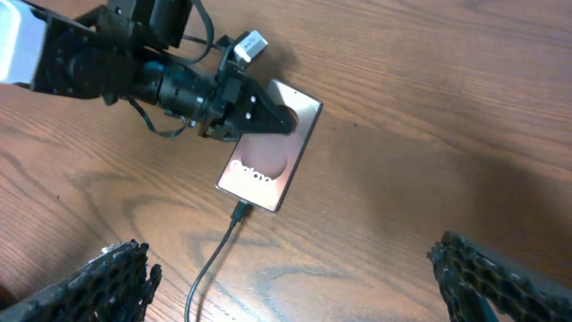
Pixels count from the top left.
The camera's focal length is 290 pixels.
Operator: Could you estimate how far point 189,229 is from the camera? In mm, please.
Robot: 354 millimetres
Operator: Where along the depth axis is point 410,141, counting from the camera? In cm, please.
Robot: 35.3 centimetres
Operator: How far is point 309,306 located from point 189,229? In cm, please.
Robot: 16.6 centimetres
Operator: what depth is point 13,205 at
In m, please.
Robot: 0.417 metres
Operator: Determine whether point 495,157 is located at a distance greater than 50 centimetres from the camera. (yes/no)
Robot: no
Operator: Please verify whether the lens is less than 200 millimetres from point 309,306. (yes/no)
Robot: no
